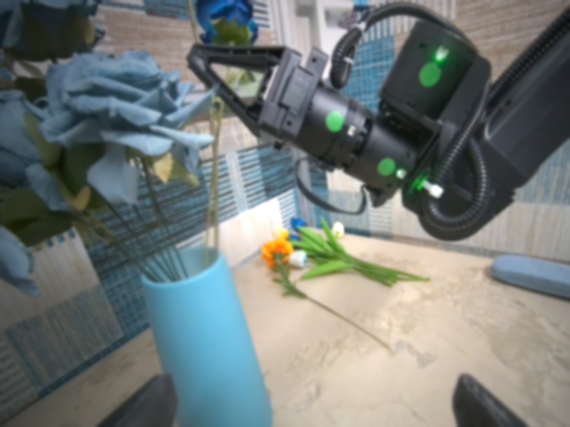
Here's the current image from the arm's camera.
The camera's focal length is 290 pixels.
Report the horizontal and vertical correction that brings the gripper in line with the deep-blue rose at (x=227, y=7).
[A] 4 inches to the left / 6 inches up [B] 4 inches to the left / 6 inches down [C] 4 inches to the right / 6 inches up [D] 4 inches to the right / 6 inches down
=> A
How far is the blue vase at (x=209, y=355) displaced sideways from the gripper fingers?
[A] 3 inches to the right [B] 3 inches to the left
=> B
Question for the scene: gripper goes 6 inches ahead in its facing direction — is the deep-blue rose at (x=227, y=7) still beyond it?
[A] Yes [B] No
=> A
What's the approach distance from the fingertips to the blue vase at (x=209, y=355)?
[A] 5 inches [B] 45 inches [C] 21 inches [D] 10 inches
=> A
